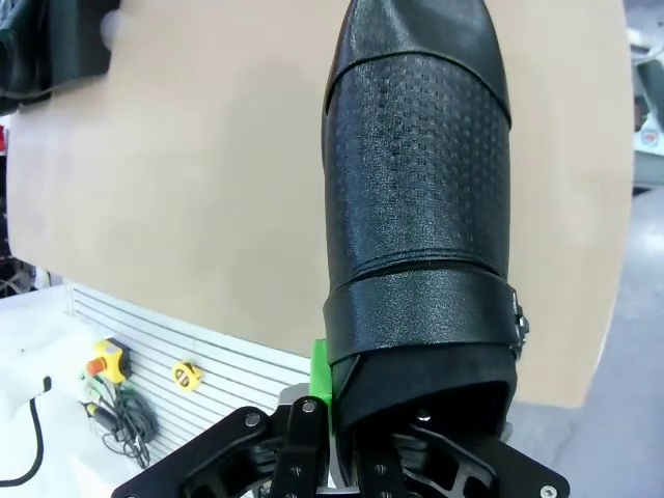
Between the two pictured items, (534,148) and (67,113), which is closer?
(534,148)

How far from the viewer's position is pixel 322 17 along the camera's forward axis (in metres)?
0.34

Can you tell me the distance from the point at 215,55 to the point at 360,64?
371 mm

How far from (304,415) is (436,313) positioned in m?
0.05

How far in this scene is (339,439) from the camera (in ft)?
0.32

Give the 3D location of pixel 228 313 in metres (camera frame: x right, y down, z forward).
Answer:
(-0.124, 0.071, 0.445)

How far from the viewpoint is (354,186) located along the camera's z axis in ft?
0.36

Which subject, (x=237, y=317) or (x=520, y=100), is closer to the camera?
(x=520, y=100)

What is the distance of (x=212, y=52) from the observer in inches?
15.73

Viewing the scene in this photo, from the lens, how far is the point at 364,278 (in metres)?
0.10

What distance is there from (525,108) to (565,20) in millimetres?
105

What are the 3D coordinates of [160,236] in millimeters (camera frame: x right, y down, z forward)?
(-230, -27, 474)

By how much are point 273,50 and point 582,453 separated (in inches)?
64.42

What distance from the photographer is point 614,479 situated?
1045 mm

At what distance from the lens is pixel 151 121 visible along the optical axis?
1.486 ft

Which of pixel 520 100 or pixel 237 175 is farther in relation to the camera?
pixel 237 175

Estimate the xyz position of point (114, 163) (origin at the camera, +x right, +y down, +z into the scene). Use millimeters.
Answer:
(-328, -140, 496)

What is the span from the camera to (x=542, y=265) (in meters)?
0.30

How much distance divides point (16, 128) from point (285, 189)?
2.694 feet

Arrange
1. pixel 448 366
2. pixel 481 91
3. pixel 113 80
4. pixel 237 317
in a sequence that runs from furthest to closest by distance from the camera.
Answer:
pixel 113 80, pixel 237 317, pixel 481 91, pixel 448 366

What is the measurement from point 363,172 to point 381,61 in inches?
1.49

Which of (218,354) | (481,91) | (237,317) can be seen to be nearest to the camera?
(481,91)

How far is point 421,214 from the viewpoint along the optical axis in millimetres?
100
